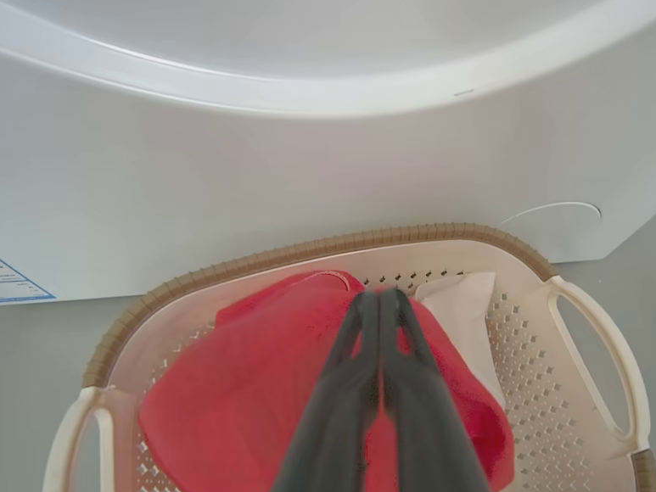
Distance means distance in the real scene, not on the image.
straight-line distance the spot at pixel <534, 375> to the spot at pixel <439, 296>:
8.1 cm
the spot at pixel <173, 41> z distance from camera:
17.4 cm
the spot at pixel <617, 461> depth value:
20.5 cm
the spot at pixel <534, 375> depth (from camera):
26.1 cm
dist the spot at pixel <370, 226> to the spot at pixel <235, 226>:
8.7 cm
